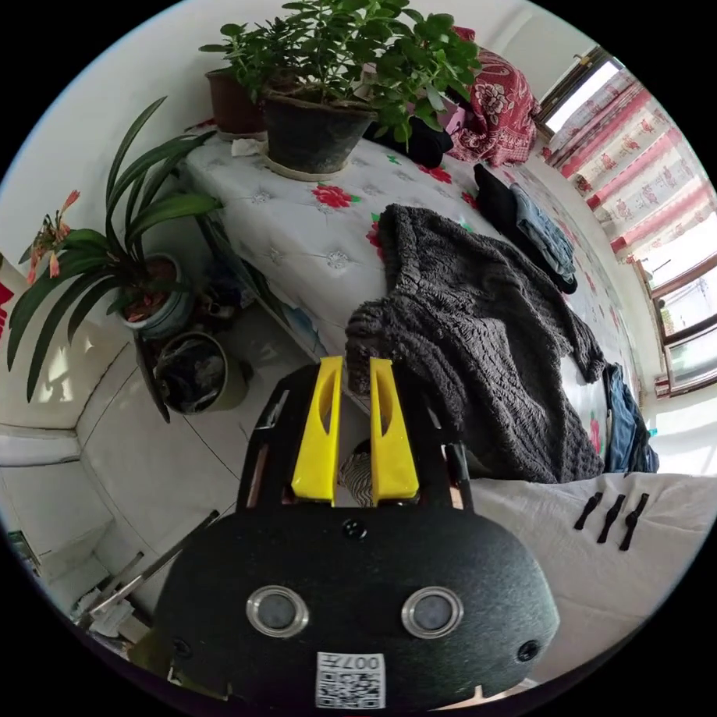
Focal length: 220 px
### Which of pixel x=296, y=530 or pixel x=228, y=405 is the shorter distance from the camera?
pixel x=296, y=530

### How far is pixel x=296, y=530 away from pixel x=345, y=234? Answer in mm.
364

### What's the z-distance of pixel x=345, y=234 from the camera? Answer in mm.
317

